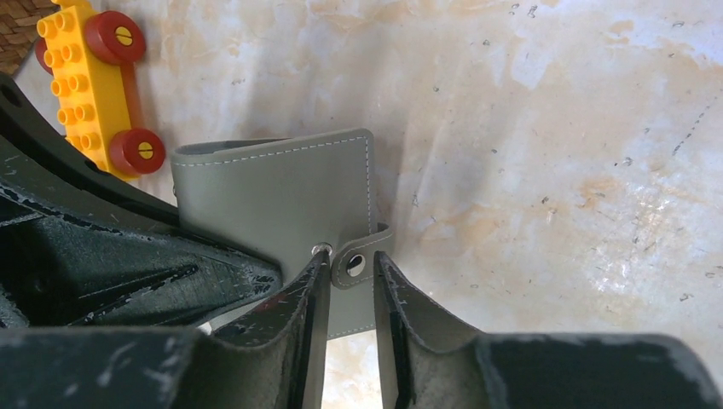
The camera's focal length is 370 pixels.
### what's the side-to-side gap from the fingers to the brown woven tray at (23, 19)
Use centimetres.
Left 20.9 centimetres

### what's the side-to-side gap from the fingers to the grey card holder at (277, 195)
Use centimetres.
Left 2.8 centimetres

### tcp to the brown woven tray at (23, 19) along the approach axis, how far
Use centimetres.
Around 15.9 centimetres

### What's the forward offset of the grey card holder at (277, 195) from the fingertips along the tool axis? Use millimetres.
Around 14 millimetres

